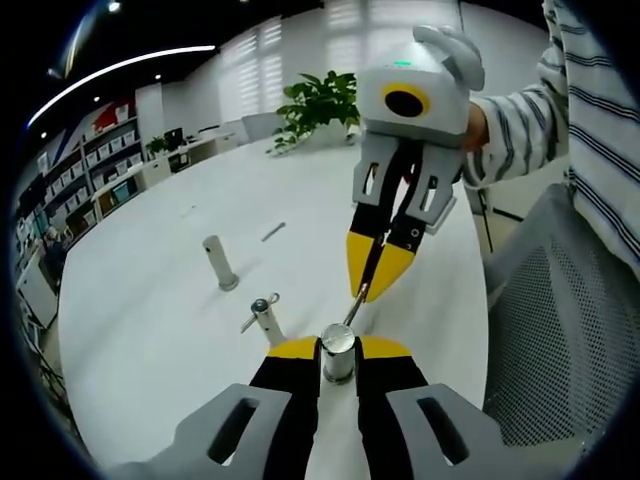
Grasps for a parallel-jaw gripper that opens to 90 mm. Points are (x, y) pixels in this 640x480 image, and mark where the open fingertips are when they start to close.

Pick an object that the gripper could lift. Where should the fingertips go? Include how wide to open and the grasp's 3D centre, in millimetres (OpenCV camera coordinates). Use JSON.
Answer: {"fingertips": [[208, 263], [231, 259]], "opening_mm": 30, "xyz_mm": [-129, 19, 213]}

